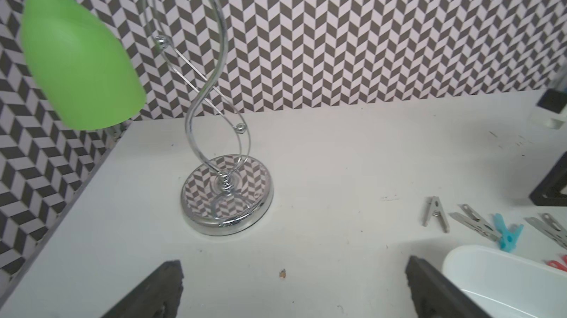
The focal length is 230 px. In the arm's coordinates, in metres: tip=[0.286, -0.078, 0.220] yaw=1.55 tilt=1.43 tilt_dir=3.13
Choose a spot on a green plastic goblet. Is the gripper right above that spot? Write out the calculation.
Green plastic goblet: at (78, 63)
Going straight down, the gripper lands: below the picture
Gap right in the picture: about -0.183 m
Gap up in the picture: about 0.157 m
Picture right, in the arm's axes = (cos(yaw), sin(yaw)) = (cos(1.55), sin(1.55)) = (0.021, 1.000)
Picture up, in the arm's axes = (-sin(yaw), cos(yaw)) = (-1.000, 0.021)
Move = gap right * picture right + gap up * picture up = -0.183 * (0.021, 1.000) + 0.157 * (-1.000, 0.021) = (-0.161, -0.180) m
Target = tip + move = (0.286, -0.078) + (-0.161, -0.180) = (0.125, -0.258) m
Distance to move = sqrt((-0.161)^2 + (-0.180)^2) = 0.241 m
Lined up (within 0.02 m)? 0.241 >= 0.02, so no
